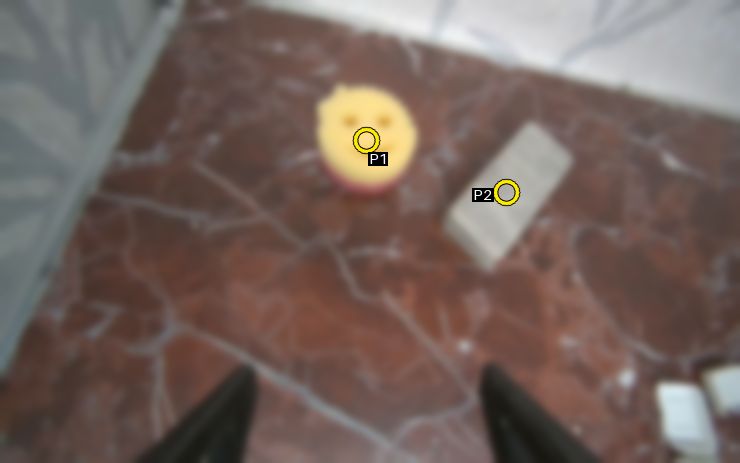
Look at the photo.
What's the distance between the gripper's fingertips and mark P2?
around 0.238 m
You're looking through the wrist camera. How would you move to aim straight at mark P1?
right 0.002 m, up 0.048 m
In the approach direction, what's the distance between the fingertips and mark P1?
around 0.204 m
